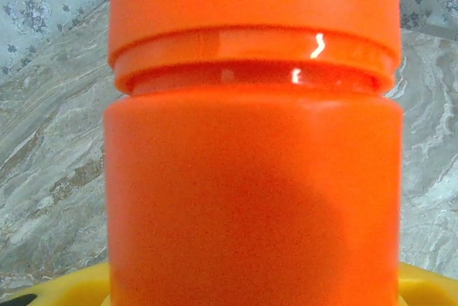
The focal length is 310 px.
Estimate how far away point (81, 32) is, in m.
0.51
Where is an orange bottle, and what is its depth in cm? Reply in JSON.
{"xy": [252, 139], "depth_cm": 4.6}
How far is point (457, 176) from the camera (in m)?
0.36
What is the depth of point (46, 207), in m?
0.34
